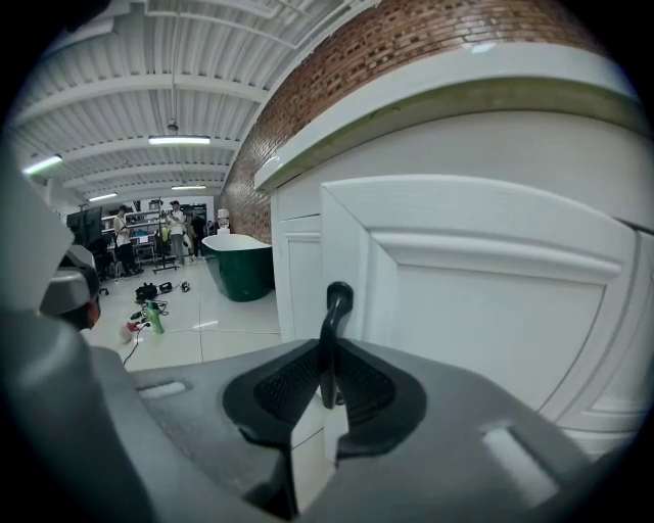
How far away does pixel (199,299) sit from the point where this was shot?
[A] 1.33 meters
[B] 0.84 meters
A
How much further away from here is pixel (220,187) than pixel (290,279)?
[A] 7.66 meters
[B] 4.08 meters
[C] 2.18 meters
B
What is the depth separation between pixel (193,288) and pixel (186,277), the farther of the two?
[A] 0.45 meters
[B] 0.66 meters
A
